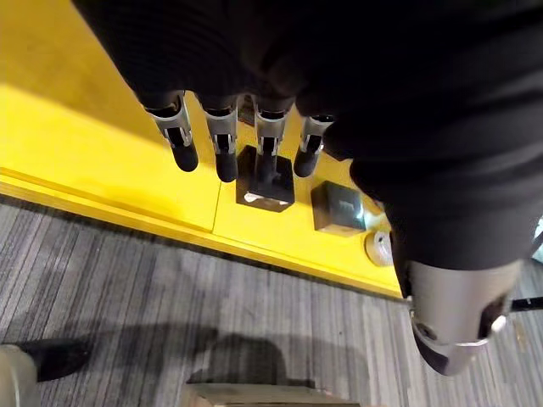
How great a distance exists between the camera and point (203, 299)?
58.7 cm

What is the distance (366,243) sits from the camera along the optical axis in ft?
1.970

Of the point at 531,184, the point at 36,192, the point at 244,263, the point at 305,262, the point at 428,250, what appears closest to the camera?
the point at 531,184

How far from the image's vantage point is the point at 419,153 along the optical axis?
0.170 ft

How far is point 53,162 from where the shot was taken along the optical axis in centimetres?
34.5

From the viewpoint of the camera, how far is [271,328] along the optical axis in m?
0.646

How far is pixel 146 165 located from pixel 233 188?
0.146m

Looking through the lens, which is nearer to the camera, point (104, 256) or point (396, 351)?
point (104, 256)

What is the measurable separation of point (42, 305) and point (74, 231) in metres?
0.140

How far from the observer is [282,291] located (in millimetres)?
698

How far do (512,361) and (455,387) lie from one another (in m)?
0.495

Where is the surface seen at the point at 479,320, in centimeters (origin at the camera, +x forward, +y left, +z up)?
(7.9, -6.3, -3.4)

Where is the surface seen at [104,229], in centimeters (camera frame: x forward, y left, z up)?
(53.7, 35.9, -3.5)

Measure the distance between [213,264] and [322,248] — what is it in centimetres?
27.2

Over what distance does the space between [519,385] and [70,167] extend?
5.823 ft

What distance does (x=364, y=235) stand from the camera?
60.6 cm

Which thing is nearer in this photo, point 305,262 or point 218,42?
point 218,42

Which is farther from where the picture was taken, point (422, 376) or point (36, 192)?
point (422, 376)

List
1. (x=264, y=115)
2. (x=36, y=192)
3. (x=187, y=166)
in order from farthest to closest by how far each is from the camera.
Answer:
(x=36, y=192) > (x=187, y=166) > (x=264, y=115)

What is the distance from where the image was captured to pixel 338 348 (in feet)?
2.389

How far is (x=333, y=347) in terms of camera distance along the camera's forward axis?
723mm

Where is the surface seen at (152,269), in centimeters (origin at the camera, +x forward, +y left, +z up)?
(55.6, 27.0, -12.3)

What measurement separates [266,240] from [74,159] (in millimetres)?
314
